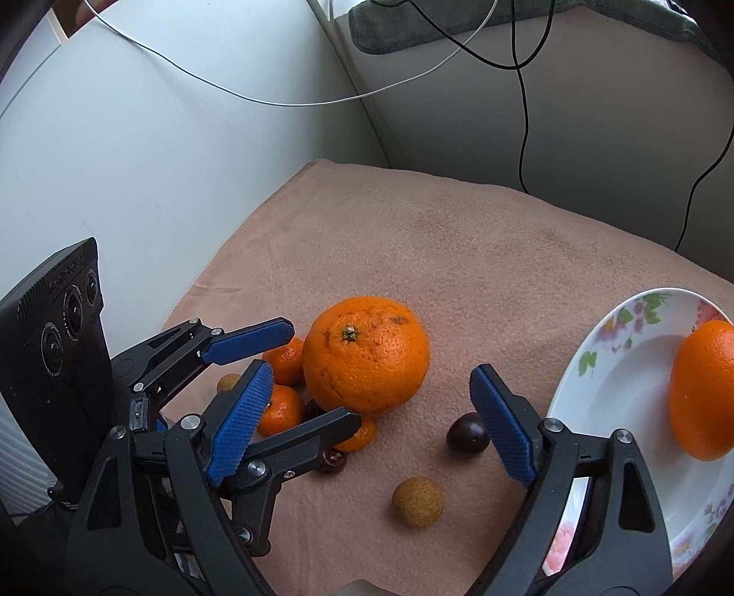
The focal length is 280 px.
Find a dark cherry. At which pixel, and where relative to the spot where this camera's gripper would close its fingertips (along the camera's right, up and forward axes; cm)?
[330,461], offset (-2.3, -6.3, 1.2)

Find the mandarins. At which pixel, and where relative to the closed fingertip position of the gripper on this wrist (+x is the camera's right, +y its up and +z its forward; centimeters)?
(281, 409), offset (-5.6, -3.9, 3.3)

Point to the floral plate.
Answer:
[610, 366]

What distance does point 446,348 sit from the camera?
0.559 ft

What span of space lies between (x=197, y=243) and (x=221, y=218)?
0.04m

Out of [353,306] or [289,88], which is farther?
[289,88]

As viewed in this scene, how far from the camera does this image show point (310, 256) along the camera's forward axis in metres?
0.27

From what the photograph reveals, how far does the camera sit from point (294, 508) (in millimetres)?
141

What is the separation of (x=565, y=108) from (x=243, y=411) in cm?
37.0

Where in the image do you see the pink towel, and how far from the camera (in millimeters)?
[458, 239], 208 millimeters

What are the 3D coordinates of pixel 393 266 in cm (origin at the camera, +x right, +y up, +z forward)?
(2.0, 1.8, 22.2)

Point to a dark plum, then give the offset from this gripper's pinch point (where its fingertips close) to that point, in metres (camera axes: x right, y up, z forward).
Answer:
[467,433], offset (0.049, -0.036, -0.007)

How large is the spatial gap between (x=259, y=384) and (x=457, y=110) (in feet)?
1.24

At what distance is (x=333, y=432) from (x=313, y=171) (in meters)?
0.34

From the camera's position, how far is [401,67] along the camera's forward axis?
0.30 meters

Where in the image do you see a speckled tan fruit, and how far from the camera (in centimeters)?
(417, 500), 10.8 centimeters

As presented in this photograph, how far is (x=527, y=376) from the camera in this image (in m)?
0.14

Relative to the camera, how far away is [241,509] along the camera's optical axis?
0.06 meters

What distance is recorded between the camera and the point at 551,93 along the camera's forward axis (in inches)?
7.87

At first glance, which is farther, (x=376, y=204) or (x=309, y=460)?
(x=376, y=204)

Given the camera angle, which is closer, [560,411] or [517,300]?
[560,411]

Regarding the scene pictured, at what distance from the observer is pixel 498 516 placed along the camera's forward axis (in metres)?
0.10

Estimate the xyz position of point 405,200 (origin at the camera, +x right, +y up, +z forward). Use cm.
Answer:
(3.5, 8.4, 25.7)
